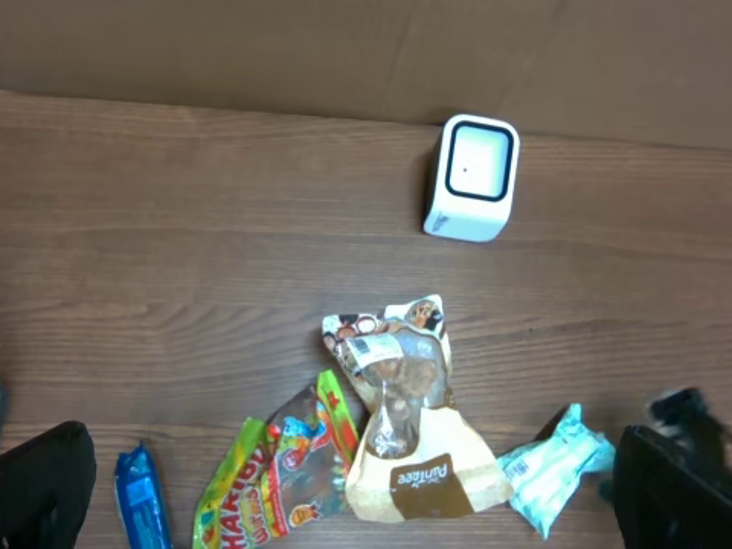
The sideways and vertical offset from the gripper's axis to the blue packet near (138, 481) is 0.185 m left and 0.278 m down.
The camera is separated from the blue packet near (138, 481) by 0.430 m.
